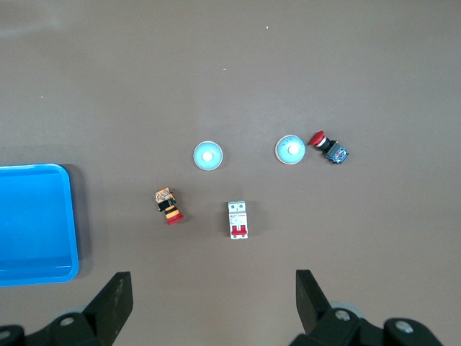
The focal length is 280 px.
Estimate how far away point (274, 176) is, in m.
0.63
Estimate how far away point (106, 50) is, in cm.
59.8
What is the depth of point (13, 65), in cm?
59.8
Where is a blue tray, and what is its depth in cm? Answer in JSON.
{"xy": [37, 227], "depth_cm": 62.5}
